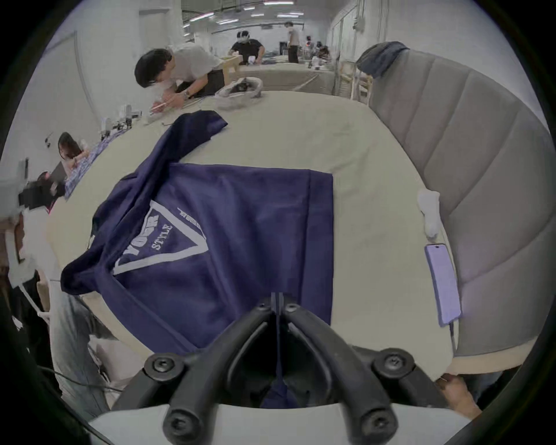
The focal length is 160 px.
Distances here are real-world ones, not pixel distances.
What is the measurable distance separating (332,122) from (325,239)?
0.456 m

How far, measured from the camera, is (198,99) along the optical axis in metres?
0.750

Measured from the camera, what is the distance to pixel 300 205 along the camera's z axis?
28.0cm

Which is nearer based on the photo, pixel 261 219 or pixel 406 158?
pixel 261 219

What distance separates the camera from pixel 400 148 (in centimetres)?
42.0

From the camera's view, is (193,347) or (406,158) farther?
(406,158)

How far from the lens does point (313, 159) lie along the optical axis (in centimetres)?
36.3

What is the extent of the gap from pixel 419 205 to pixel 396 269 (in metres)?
0.188

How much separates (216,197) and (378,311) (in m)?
0.336

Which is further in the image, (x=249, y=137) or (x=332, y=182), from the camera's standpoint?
(x=249, y=137)

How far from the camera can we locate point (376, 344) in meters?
0.167

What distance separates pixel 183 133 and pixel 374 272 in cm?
56.0

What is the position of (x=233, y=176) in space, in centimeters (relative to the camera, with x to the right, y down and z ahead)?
(-9.1, -9.6, 32.0)

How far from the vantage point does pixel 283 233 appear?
0.841ft

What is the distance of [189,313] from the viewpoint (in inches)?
7.38

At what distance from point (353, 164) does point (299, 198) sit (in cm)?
18.8

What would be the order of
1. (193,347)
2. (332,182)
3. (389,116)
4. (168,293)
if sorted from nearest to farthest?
(193,347)
(168,293)
(332,182)
(389,116)

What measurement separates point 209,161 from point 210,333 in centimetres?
36.4

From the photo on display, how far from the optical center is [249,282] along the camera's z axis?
0.212 meters

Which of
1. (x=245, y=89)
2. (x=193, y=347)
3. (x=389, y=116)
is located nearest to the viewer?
(x=193, y=347)

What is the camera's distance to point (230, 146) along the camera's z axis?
39.9 cm

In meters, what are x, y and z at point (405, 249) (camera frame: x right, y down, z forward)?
(0.234, 0.048, 0.242)

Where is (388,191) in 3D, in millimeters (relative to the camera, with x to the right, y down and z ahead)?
(246, -70, 312)
